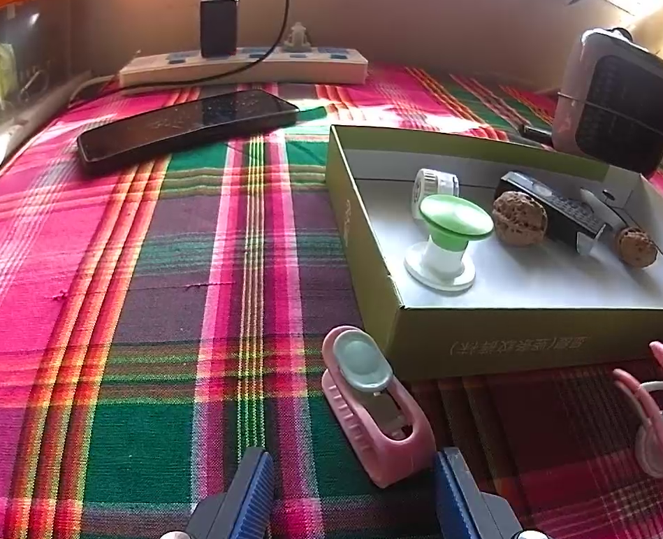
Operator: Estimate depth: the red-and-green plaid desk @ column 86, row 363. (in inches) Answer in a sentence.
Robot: The red-and-green plaid desk @ column 86, row 363 sits 5.6 inches from the camera.
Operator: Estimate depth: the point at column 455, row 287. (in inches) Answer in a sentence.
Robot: The point at column 455, row 287 sits 7.3 inches from the camera.
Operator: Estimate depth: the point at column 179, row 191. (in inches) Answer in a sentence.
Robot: The point at column 179, row 191 sits 9.3 inches from the camera.
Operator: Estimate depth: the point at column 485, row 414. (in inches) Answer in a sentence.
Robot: The point at column 485, row 414 sits 5.6 inches from the camera.
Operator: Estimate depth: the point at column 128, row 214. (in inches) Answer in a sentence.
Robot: The point at column 128, row 214 sits 8.5 inches from the camera.
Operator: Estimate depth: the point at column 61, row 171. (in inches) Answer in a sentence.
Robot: The point at column 61, row 171 sits 10.0 inches from the camera.
